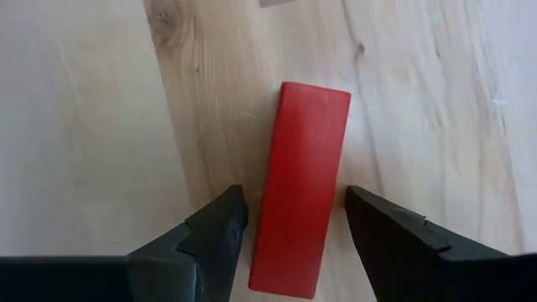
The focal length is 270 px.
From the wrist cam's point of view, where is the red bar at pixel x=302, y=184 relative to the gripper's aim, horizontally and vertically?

right 0.0 centimetres, then up 1.2 centimetres

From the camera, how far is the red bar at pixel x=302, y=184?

roughly 9.6 centimetres

